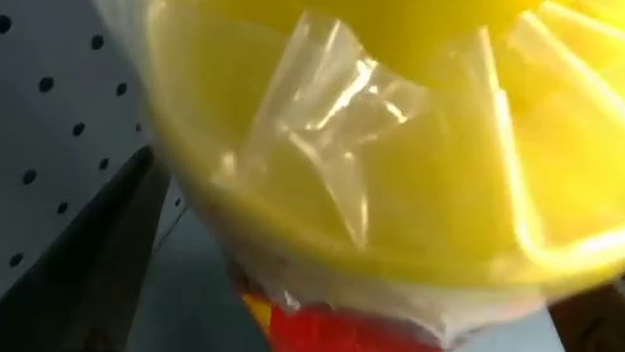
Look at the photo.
In this picture, how far from the camera is pixel (x=22, y=58)? Measure in mm. A rough figure will do.
That's 140 millimetres.
distance camera pixel (x=89, y=3)
Measure in mm. A rough figure will do.
Pixel (x=89, y=3) sits about 156 millimetres away.
Please report the distance between the lens and pixel (x=54, y=26). Measure in mm. A rough figure will do.
About 146 millimetres from the camera.
Tell me if pixel (x=46, y=342) is beyond 100 millimetres from the camera. (yes/no)
No.
